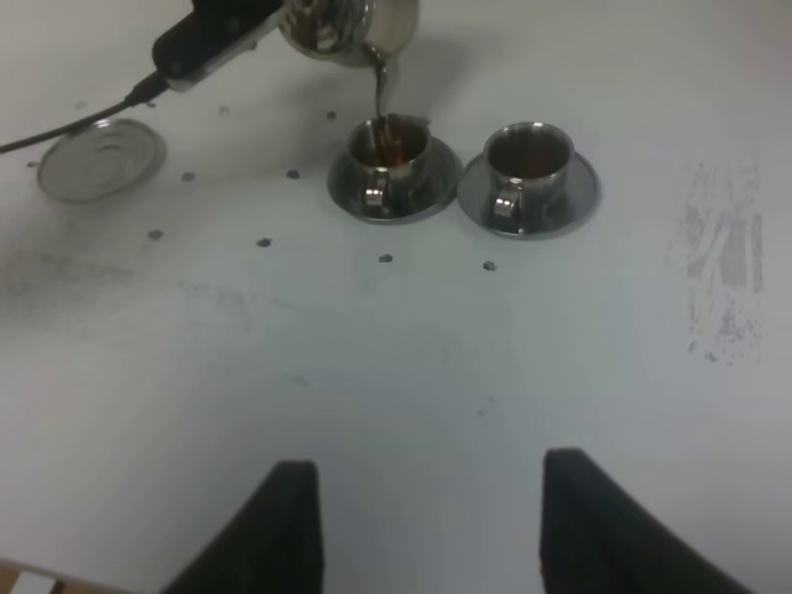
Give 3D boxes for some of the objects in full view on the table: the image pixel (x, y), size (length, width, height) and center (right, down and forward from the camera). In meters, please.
1. metal saucer: [581, 198]; [0.094, 0.066, 0.017]; [0.090, -0.067, 0.508] m
2. metal saucer: [347, 187]; [0.095, 0.064, 0.017]; [0.002, -0.079, 0.532] m

